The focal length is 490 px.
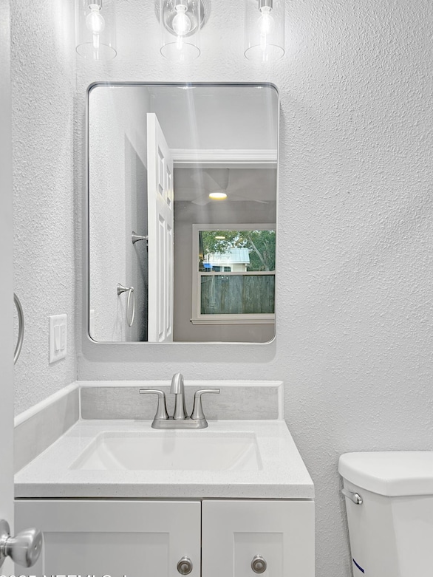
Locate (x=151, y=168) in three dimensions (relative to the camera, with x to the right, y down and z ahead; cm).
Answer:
(-20, -37, 150)

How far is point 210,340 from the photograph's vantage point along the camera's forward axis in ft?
4.94

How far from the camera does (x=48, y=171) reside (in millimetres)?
1294

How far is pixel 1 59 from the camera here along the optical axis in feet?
1.96

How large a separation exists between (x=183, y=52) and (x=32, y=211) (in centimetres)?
71

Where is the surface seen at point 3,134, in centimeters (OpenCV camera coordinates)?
(-26, -19, 60)

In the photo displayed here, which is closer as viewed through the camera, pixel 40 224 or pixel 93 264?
pixel 40 224

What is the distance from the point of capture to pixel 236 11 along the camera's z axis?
153cm

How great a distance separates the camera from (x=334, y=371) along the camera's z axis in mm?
1499

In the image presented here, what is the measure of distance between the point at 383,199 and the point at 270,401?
2.31 ft

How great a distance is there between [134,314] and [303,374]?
1.80ft

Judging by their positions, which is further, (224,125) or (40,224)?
(224,125)

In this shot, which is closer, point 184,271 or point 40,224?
point 40,224

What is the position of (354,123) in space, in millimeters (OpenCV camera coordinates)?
(422, -506, 1507)

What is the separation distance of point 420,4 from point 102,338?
4.63 ft

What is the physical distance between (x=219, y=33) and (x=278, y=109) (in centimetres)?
31

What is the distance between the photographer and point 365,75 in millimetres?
1511

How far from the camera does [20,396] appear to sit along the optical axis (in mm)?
1100

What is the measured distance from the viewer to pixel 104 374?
1.51 m

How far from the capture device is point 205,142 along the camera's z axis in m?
1.52

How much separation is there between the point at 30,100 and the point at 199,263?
634 millimetres
